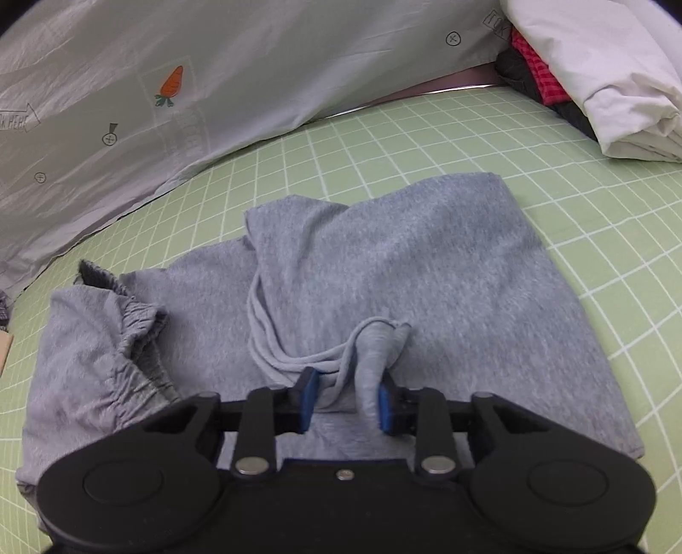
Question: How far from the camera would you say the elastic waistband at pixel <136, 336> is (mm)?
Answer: ~186 millimetres

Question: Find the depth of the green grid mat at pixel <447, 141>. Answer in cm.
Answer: ~32.1 centimetres

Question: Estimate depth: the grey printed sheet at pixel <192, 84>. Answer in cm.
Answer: ~33.1 centimetres

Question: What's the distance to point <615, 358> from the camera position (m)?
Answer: ~0.142 metres

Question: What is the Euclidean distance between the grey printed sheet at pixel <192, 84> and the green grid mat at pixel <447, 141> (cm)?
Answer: ~35.3 centimetres

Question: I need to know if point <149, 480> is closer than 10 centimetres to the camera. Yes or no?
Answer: Yes

